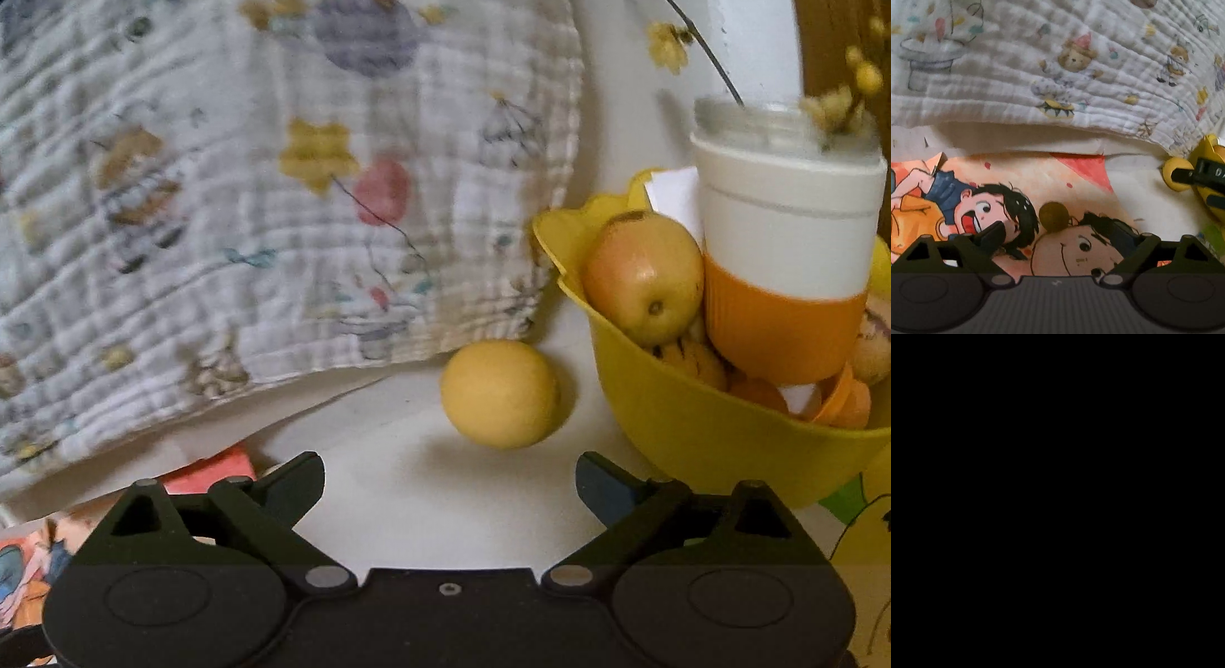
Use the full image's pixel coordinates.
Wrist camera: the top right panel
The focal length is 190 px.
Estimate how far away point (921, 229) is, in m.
0.129
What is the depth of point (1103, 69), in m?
0.138
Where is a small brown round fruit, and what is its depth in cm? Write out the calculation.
Position in the image: (1054, 217)
Endpoints: (1041, 223), (1067, 209)
Size in the image = sqrt((1067 - 1041)^2 + (223 - 209)^2) = 30 px
Actual size: about 2.9 cm
Distance = focal length * actual size / size in the image = 190 * 2.9 / 30 = 18.4 cm
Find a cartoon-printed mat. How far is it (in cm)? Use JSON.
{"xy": [927, 205], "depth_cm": 14.6}
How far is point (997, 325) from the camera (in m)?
0.035
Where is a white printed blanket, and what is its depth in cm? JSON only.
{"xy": [1055, 77], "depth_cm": 12.7}
